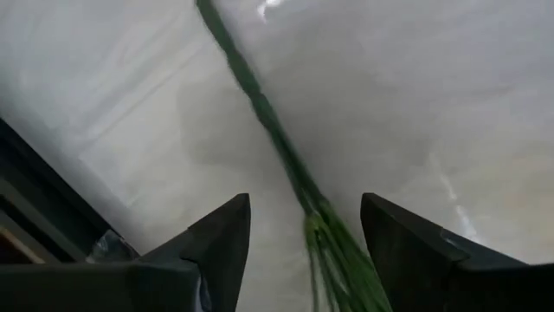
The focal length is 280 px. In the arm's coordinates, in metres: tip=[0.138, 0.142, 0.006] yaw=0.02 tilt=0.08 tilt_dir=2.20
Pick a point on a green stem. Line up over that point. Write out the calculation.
Green stem: at (276, 138)
Where the gripper would land: (303, 188)
Gap right in the image ≈ -0.012 m
Gap up in the image ≈ 0.023 m
Image right, in the arm's axes = (cos(yaw), sin(yaw)) = (cos(0.02), sin(0.02)) = (1.000, 0.020)
Image up, in the arm's axes = (-sin(yaw), cos(yaw)) = (-0.020, 1.000)
Move = gap right · image right + gap up · image up = -0.012 · (1.000, 0.020) + 0.023 · (-0.020, 1.000) = (-0.012, 0.023) m
New position = tip + move = (0.138, 0.142) + (-0.012, 0.023) = (0.126, 0.165) m
Length of the move = √((-0.012)² + 0.023²) = 0.026 m
Lined up already (within 0.02 m)? 0.026 ≥ 0.02, so no
